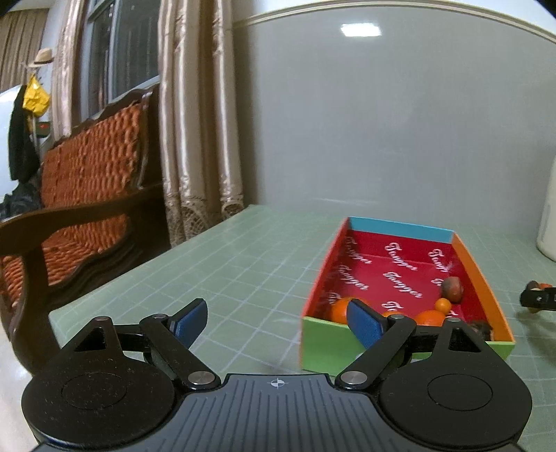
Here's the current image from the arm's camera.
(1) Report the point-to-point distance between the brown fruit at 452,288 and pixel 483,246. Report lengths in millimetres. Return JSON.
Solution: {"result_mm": 252}
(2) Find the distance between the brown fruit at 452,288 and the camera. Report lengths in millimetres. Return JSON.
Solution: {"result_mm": 240}
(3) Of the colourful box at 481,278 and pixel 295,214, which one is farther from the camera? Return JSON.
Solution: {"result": "pixel 295,214"}
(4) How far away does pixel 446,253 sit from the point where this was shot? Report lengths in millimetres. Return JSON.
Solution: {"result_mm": 322}
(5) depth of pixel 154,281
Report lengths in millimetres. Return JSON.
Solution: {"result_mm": 322}
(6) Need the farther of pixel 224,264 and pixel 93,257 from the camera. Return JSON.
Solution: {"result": "pixel 93,257"}
